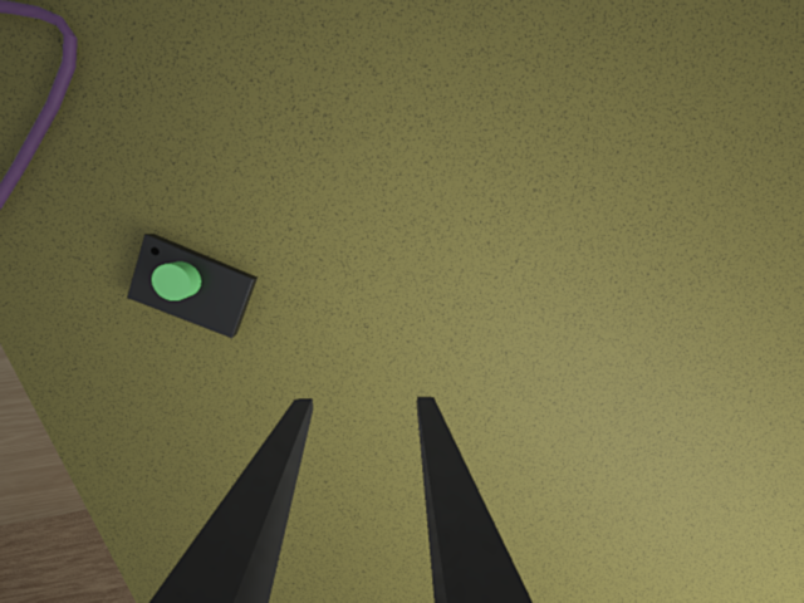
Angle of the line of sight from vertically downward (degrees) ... 15
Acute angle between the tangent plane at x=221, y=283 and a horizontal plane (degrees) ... 0
